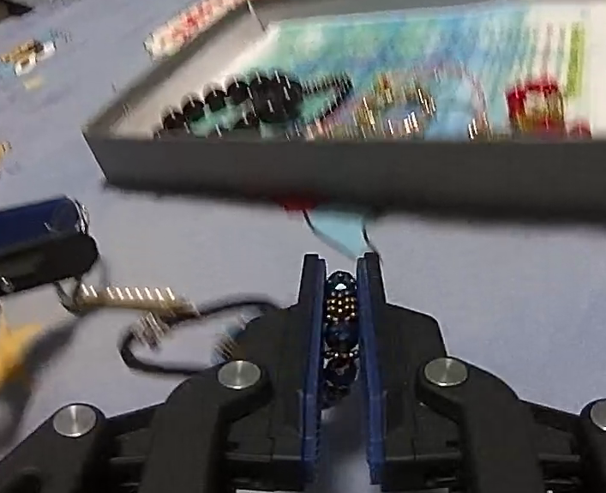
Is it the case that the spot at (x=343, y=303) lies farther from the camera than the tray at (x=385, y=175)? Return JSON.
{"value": false}

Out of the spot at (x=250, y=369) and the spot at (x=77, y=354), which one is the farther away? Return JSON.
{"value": "spot at (x=77, y=354)"}

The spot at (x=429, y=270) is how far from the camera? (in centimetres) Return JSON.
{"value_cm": 17.0}

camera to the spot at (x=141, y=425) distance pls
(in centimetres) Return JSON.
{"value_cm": 8.2}

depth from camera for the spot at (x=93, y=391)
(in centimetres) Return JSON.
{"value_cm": 17.9}

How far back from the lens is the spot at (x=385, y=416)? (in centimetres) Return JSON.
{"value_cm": 8.0}

